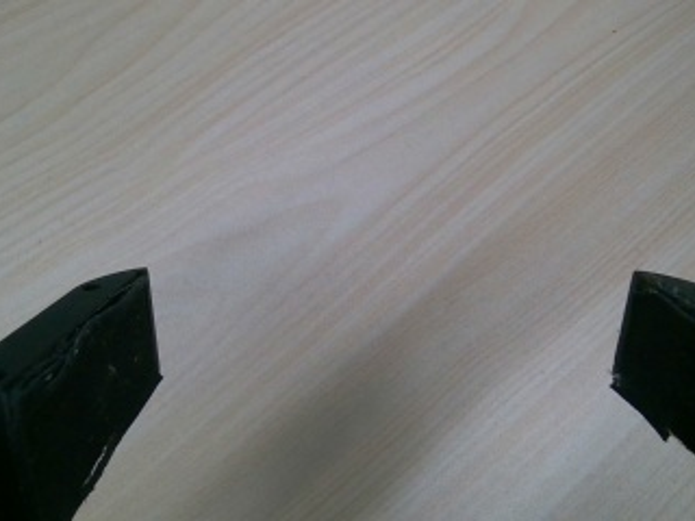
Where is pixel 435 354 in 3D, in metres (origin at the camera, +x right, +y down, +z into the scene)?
(0.032, 0.034, 0.170)

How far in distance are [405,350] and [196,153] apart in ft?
0.378

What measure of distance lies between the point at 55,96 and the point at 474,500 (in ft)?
0.750

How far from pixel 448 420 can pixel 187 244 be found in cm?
11.5

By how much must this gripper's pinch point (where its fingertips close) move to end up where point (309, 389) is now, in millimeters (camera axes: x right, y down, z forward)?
(-22, 38, 51)

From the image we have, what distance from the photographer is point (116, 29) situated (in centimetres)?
21.3

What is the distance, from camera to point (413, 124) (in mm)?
202

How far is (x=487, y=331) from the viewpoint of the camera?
0.570 feet

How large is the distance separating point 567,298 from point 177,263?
14.9 centimetres

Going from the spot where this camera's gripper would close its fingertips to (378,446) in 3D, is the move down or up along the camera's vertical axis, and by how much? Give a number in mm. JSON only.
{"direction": "down", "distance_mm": 55}

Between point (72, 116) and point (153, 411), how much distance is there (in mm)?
128

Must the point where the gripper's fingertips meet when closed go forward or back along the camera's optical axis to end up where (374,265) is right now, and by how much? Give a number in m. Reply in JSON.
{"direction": "forward", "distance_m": 0.067}

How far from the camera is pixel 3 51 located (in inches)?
8.13

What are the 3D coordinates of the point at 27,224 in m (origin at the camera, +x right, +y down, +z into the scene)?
(-0.124, -0.014, 0.180)

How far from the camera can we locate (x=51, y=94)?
0.200 metres

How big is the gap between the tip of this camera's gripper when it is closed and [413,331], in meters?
0.064

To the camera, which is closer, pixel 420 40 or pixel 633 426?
pixel 633 426

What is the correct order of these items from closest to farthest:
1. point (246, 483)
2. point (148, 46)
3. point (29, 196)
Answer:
point (246, 483)
point (29, 196)
point (148, 46)

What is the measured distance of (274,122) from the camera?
0.654 feet

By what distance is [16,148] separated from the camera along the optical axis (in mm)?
191

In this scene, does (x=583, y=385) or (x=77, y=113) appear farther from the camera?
(x=77, y=113)

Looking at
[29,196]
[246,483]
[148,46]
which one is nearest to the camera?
[246,483]

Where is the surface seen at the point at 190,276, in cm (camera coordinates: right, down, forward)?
(-5.9, 0.6, 17.6)

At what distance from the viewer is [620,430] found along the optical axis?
16.4 cm

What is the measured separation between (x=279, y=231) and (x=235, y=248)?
0.018 meters

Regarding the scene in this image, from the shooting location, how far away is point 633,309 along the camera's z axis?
3.35 inches
